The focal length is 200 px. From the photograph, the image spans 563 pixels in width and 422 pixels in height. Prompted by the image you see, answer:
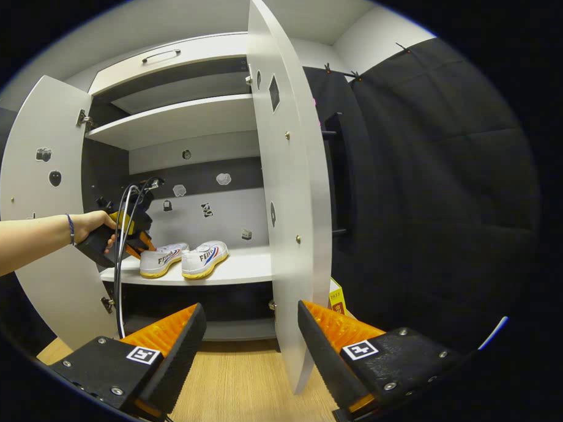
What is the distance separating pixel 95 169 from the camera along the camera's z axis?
0.357 meters

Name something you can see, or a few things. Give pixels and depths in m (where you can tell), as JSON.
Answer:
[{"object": "wooden floor", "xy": [234, 381]}, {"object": "yellow book", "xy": [338, 295], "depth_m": 0.418}]

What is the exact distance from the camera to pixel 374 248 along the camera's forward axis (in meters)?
0.913

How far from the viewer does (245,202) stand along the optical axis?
26.59 inches

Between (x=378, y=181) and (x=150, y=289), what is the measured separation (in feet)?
3.860

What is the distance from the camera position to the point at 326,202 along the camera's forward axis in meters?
0.130

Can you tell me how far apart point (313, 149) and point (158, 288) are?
763 millimetres

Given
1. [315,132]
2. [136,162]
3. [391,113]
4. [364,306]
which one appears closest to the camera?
[315,132]

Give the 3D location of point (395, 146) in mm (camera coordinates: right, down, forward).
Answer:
(595, -363, 810)

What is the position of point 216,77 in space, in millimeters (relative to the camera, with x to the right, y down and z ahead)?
(-177, -479, 447)

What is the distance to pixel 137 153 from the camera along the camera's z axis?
0.566 meters

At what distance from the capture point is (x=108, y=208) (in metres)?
0.291

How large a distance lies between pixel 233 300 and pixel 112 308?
1.284 ft

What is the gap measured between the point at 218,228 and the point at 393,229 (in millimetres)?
827

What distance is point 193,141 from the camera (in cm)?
61.5

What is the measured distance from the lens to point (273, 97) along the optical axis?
7.06 inches

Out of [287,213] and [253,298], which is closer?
[287,213]

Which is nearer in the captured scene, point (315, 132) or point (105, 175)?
point (315, 132)
